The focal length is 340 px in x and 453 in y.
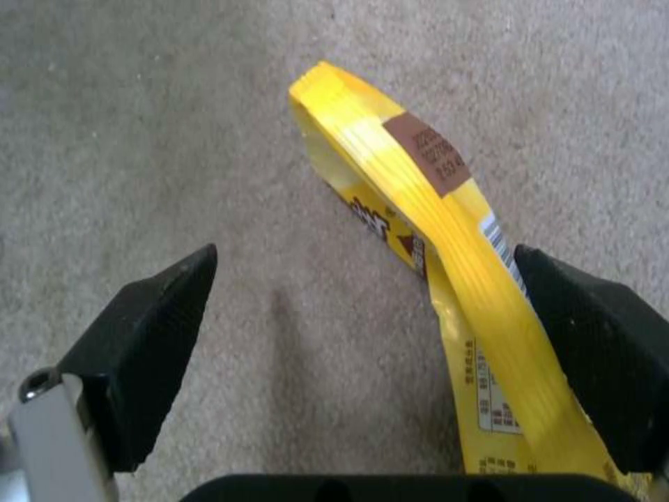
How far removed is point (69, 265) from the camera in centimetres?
15.1

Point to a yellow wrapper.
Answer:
(417,201)

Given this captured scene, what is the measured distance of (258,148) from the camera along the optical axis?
16.0 centimetres

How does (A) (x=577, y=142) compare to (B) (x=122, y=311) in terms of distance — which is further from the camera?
(A) (x=577, y=142)

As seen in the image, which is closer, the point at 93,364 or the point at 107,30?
the point at 93,364

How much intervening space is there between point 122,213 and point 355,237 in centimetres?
10.8

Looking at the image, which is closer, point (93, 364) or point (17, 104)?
point (93, 364)

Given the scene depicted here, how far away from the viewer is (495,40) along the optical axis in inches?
6.69

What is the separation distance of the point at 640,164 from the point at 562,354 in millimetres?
111

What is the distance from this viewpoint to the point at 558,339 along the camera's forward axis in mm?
98

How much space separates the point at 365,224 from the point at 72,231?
0.135m

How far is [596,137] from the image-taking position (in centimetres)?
15.9

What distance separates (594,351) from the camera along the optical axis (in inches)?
3.33

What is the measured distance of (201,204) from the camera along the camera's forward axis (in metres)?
0.155

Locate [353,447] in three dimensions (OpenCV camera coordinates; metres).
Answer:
(0.008, 0.060, 0.140)

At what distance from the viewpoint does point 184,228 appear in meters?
0.154

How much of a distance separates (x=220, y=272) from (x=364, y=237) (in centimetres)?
6.5

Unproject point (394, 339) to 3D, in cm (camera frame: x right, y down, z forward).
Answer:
(2.5, 2.8, 14.5)
